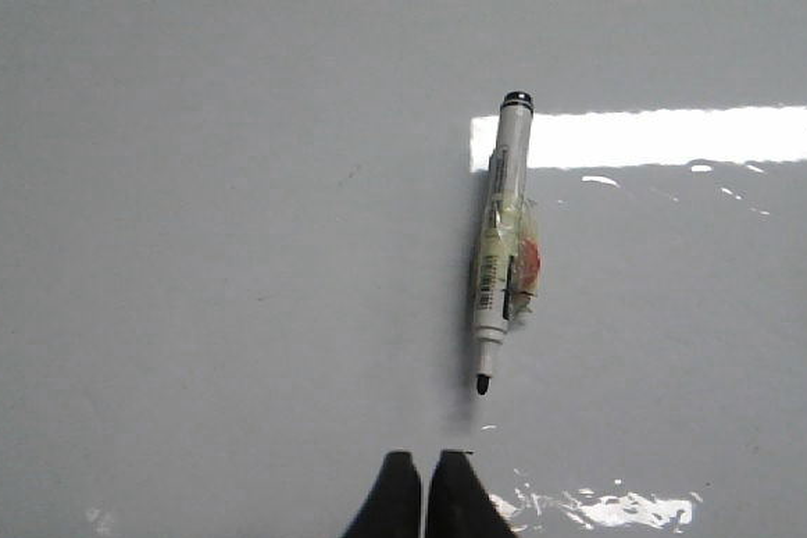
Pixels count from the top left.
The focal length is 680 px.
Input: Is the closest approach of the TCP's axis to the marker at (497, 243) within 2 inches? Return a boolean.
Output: true
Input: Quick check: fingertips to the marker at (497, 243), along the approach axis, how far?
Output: approximately 0.178 meters
